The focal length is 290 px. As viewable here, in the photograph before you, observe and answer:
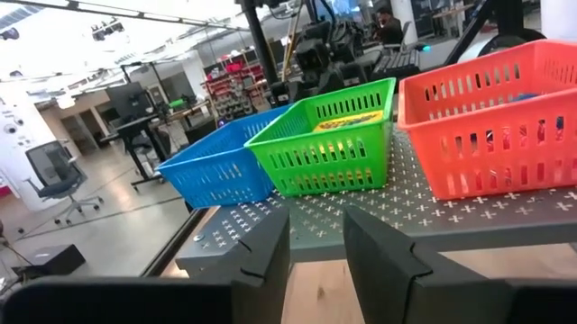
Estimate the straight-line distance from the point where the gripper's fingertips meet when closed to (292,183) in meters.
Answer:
0.144

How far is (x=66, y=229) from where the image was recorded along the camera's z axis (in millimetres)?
3764

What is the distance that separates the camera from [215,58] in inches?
204.04

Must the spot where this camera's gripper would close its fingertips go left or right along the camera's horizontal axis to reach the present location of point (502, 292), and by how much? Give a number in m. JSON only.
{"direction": "right", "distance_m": 0.018}

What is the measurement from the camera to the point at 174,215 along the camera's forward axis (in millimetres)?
3083

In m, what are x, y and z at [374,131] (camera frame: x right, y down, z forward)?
(0.059, -0.023, 0.208)

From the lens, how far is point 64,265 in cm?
262.1

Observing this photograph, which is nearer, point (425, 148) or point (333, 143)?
point (425, 148)

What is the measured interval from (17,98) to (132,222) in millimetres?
2993

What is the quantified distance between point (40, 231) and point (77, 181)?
813mm

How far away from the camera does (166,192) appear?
12.879 feet

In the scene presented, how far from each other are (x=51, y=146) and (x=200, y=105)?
7.234ft

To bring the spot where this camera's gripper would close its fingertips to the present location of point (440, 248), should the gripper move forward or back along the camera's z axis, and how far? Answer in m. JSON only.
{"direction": "forward", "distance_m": 0.054}

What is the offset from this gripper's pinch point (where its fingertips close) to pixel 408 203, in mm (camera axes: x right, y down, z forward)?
(70, 8, 88)

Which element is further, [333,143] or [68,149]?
[68,149]

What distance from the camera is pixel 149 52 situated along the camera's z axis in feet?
15.252

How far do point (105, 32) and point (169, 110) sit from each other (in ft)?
4.681

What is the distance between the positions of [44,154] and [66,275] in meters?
2.378

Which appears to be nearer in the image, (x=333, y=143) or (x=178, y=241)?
(x=333, y=143)

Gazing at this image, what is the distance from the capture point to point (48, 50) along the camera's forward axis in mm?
4292

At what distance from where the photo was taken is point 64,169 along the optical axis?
4257 mm

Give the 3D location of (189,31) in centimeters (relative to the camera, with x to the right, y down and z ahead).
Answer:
(-165.7, -217.8, 475.0)

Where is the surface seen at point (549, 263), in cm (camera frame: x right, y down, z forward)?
(23.5, 9.0, 26.3)

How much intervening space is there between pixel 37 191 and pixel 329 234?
18.275ft

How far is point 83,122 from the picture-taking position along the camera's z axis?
15.510 feet

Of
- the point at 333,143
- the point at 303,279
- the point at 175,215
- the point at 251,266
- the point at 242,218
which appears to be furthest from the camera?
the point at 175,215

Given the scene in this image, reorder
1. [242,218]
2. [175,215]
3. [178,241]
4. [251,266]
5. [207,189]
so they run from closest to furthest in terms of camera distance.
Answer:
1. [251,266]
2. [242,218]
3. [207,189]
4. [178,241]
5. [175,215]
